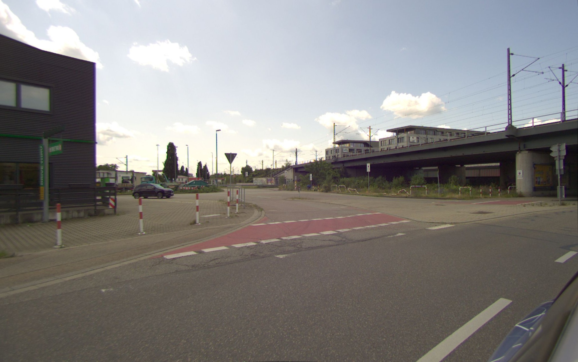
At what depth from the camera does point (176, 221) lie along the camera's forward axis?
36.1 feet

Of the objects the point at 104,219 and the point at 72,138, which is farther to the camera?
the point at 72,138

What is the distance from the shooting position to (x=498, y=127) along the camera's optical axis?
3329 cm

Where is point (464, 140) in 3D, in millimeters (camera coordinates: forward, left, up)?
(37500, -22575, 4434)

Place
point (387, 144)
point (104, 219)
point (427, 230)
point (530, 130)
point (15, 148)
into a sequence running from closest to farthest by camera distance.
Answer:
point (427, 230) < point (104, 219) < point (15, 148) < point (530, 130) < point (387, 144)

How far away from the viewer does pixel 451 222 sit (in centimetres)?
1049

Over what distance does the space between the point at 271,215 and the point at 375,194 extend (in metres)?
22.4

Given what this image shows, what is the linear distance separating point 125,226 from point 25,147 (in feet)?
24.8

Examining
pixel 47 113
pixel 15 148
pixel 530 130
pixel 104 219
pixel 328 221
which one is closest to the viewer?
pixel 328 221

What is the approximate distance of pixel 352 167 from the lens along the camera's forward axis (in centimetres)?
7365

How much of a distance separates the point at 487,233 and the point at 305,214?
22.4 feet

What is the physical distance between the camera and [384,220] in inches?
432

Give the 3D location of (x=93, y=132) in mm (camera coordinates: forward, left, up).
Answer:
(15383, 9859, 2217)

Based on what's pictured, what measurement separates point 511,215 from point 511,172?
1992 inches

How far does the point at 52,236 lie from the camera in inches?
345

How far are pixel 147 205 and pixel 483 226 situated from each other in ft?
54.6

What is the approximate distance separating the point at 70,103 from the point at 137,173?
6749 centimetres

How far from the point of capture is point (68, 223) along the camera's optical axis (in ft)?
36.3

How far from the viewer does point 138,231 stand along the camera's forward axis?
9.08 m

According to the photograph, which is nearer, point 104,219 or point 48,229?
point 48,229

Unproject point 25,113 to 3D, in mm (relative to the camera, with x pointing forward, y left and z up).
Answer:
(13390, 11622, 2758)

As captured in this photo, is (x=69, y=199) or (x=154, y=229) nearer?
(x=154, y=229)

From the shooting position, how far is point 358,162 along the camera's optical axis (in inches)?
2618
